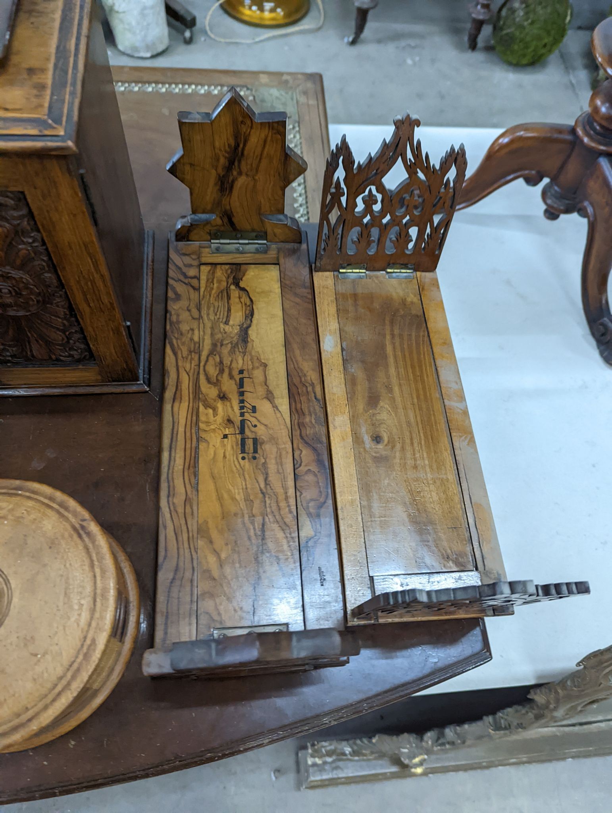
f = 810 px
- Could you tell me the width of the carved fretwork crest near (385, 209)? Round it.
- 15cm.
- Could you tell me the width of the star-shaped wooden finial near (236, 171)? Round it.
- 11cm.
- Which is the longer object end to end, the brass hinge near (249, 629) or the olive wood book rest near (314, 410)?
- The olive wood book rest.
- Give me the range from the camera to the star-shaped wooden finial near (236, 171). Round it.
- 61cm.
